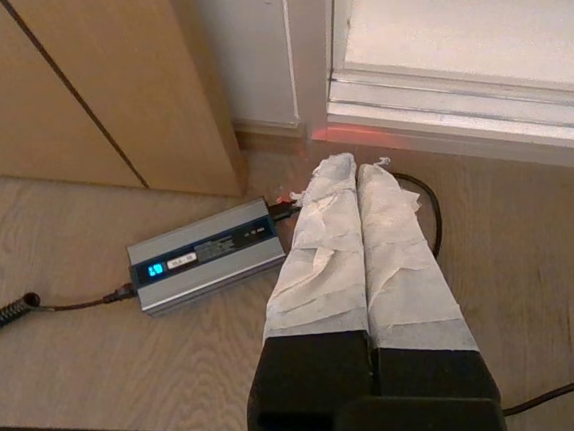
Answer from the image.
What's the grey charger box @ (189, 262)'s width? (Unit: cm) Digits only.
10.1
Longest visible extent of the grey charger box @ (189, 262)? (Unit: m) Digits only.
0.207
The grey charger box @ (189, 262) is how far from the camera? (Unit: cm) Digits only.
66.6
